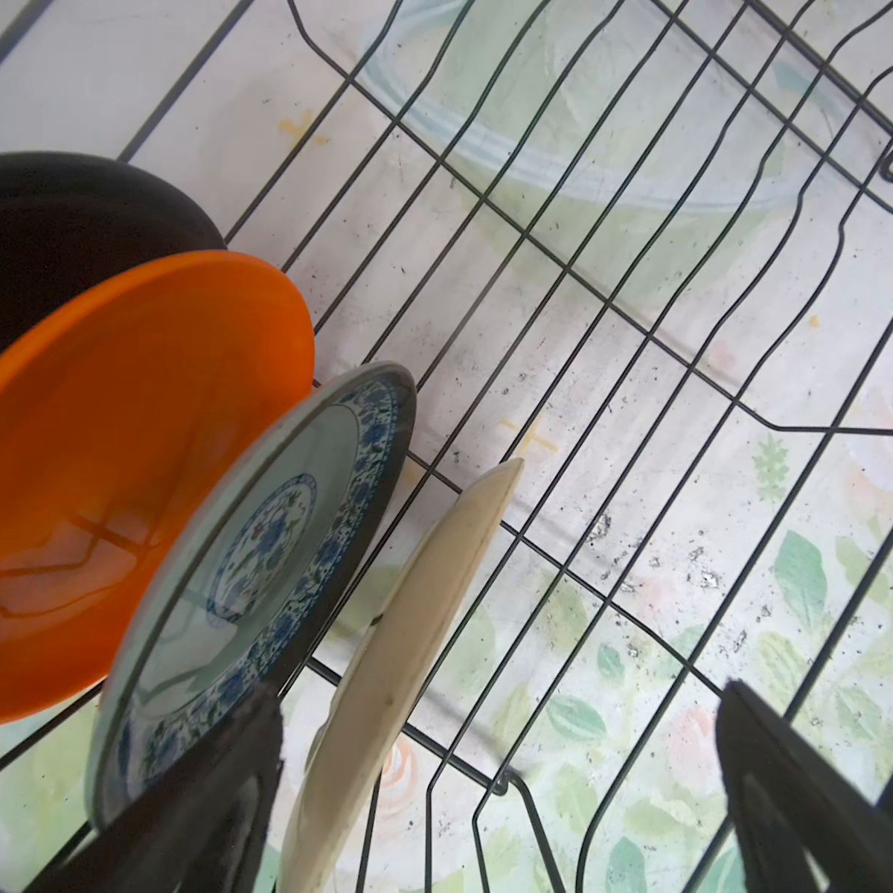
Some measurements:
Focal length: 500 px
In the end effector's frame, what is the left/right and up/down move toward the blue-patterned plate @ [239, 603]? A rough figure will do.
The gripper should go 0.08 m left and 0.03 m down.
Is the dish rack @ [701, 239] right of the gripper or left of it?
Right!
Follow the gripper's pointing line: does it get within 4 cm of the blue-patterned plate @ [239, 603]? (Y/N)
N
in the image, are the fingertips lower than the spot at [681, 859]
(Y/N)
N.
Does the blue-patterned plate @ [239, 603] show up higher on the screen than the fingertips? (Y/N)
Y.
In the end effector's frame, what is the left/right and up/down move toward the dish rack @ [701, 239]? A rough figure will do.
In the gripper's own frame, pointing the fingers straight at the dish rack @ [701, 239] calls for a shift of 0.11 m right and 0.05 m up.
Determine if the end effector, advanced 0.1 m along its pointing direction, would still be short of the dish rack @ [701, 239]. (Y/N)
Y
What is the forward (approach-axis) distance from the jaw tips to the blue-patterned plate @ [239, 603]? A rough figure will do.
0.06 m along the approach axis.
